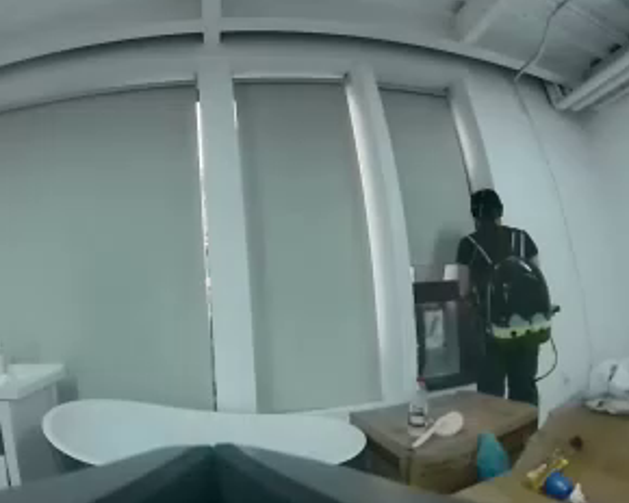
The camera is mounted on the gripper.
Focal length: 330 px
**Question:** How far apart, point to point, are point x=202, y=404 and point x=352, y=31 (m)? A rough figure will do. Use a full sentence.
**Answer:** The distance of point x=202, y=404 from point x=352, y=31 is about 2.44 metres.

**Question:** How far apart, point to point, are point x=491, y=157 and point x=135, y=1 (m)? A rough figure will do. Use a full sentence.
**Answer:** The distance of point x=491, y=157 from point x=135, y=1 is about 2.52 metres.

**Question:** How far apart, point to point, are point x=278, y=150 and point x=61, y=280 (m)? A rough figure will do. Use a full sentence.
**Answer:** The distance of point x=278, y=150 from point x=61, y=280 is about 1.53 metres.

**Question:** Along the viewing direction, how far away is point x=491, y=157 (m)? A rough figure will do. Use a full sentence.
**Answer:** Measured from the camera, point x=491, y=157 is 2.36 metres away.

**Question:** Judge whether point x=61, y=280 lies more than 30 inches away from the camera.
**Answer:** yes

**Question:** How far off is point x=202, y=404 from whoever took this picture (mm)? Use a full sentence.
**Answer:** Point x=202, y=404 sits 1587 millimetres from the camera.

